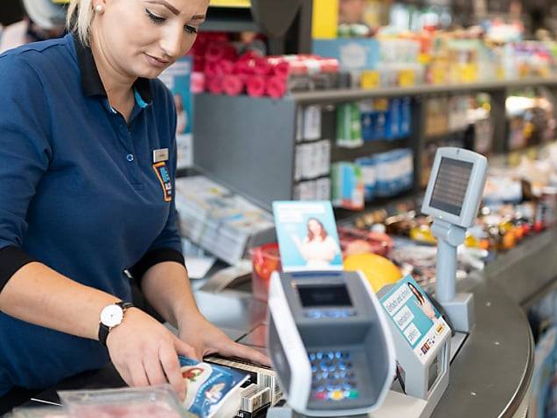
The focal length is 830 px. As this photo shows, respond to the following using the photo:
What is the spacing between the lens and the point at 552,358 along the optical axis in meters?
3.29

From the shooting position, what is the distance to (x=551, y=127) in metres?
5.35

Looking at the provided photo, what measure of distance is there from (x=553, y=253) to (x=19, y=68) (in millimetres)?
2374

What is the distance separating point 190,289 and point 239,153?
119 centimetres

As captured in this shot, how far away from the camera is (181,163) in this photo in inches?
123

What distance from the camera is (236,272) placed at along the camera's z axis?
2.62 metres

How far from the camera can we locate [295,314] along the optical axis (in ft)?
3.82

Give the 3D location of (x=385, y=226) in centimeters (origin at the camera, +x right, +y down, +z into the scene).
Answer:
(42, 7, 327)

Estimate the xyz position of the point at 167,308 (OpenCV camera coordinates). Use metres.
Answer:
(-0.25, 0.22, 1.90)

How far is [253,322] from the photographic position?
2.27 metres

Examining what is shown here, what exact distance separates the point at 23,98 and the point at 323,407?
0.78m

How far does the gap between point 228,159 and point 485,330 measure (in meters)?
1.32

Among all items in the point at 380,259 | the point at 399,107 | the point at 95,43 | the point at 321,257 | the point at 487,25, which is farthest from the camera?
the point at 487,25

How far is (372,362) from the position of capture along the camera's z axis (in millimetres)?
1202

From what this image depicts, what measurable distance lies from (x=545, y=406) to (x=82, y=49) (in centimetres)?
243

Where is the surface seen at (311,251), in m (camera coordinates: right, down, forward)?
(0.05, 0.07, 1.29)

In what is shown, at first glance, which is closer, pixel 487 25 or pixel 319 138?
pixel 319 138

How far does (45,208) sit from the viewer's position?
62.7 inches

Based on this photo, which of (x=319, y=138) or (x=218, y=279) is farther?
(x=319, y=138)

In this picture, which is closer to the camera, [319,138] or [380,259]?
[380,259]

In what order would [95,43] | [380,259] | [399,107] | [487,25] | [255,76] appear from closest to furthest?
[95,43]
[380,259]
[255,76]
[399,107]
[487,25]

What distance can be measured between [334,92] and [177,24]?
5.24 feet

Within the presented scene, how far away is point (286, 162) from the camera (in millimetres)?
2920
